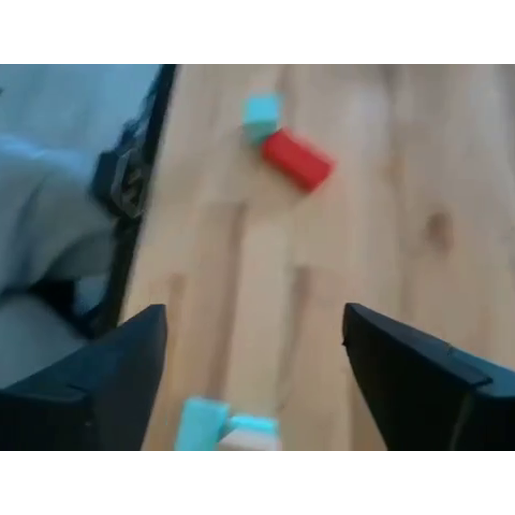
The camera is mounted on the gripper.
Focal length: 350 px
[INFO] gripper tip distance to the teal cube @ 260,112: 9.7 inches
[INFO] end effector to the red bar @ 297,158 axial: 8.6 inches
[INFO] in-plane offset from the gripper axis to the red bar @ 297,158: 2.0 inches to the right; 1.2 inches up
